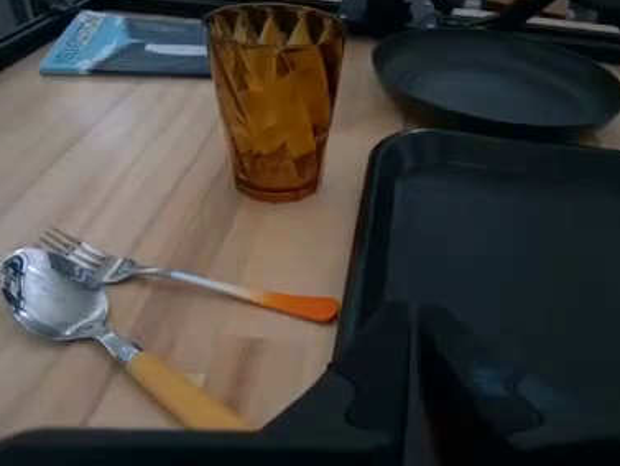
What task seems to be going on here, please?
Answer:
Possibly moving tableware with a gripper
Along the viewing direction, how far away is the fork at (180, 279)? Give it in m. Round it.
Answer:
0.31 meters
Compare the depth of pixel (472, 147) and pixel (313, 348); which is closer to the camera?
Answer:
Pixel (313, 348)
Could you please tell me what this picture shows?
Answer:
It shows a wooden tabletop with an amber cup, a fork, a spoon, a black tray and a dark round pan, seen from just behind a black gripper.
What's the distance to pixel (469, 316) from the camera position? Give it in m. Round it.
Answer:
0.29 meters
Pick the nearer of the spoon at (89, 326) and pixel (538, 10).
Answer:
The spoon at (89, 326)
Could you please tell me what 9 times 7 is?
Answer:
It is 63
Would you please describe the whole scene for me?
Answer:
A light wooden surface holds a faceted amber cup, with a fork and a yellow-handled spoon lying in front of it. A black tray sits on the right with a dark round pan behind it, and a blue and dark flat package lies at the back left. The dark fingers of a gripper reach in from the bottom of the view.
